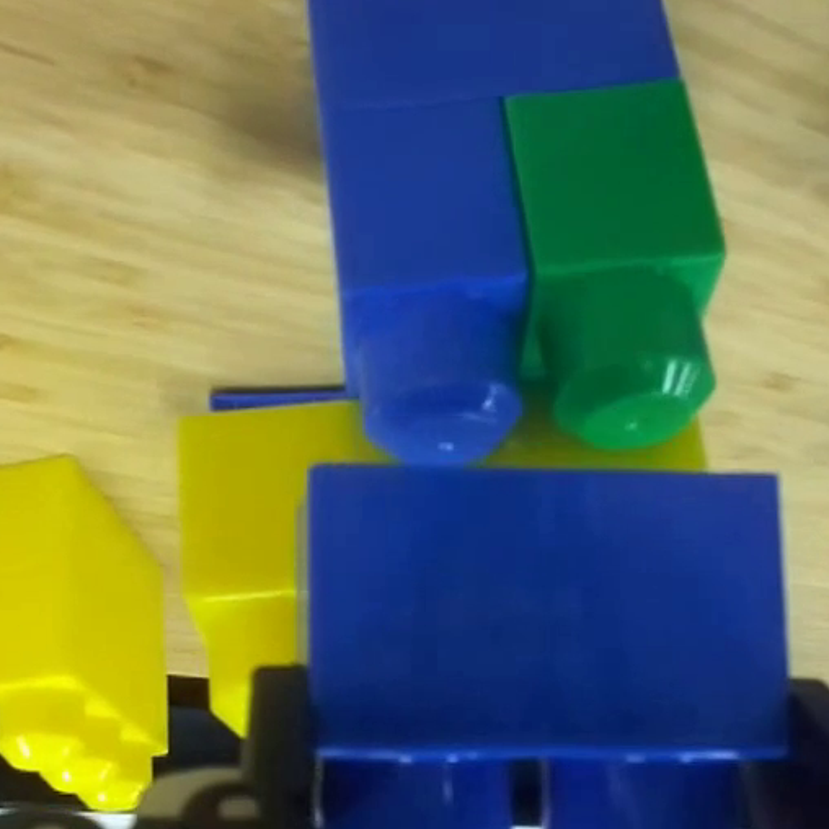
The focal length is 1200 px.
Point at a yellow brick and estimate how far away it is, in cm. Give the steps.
Pixel: (67, 664)
Opposite edges: (70, 457), (70, 792)
Apparent size = 792 - 457 = 335 px
Physical size ≈ 10.7 cm
Depth = focal length × physical size / apparent size = 1200 × 10.7 / 335 = 38.3 cm
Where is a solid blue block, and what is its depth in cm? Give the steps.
Pixel: (402, 49)
Opposite edges: (314, 53), (673, 53)
Apparent size = 673 - 314 = 359 px
Physical size ≈ 6.0 cm
Depth = focal length × physical size / apparent size = 1200 × 6.0 / 359 = 20.1 cm
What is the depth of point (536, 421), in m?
0.198
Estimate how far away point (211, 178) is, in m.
0.274
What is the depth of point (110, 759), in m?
0.388
